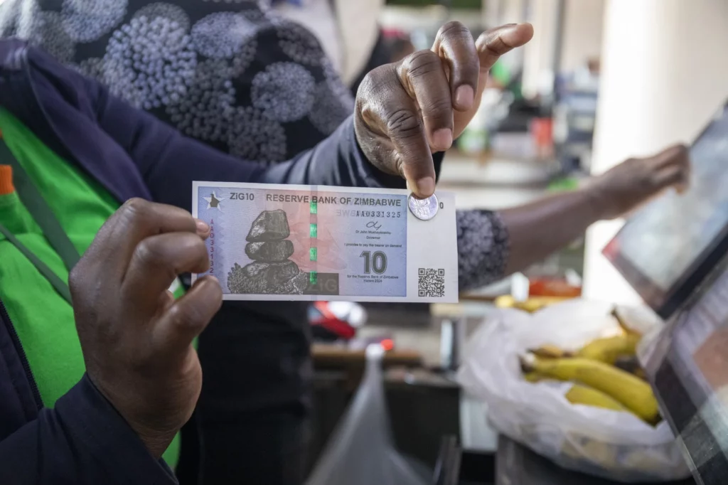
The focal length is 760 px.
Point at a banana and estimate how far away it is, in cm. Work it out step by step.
Pixel: (601, 382)
Edges: (524, 360), (657, 402)
Apparent size = √((657 - 524)² + (402 - 360)²) = 139 px
Real size ≈ 18.8 cm
Distance = focal length × real size / apparent size = 760 × 18.8 / 139 = 102.8 cm
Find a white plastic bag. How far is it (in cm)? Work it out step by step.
Pixel: (549, 402)
Edges: (482, 326), (676, 479)
Apparent size = √((676 - 482)² + (479 - 326)²) = 247 px
Real size ≈ 32.4 cm
Distance = focal length × real size / apparent size = 760 × 32.4 / 247 = 99.7 cm
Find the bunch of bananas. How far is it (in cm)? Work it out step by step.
Pixel: (598, 373)
Edges: (521, 359), (650, 390)
Apparent size = √((650 - 521)² + (390 - 359)²) = 133 px
Real size ≈ 18.4 cm
Distance = focal length × real size / apparent size = 760 × 18.4 / 133 = 105.1 cm
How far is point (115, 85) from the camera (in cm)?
84.3
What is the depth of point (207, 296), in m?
0.636
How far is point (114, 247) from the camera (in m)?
0.626
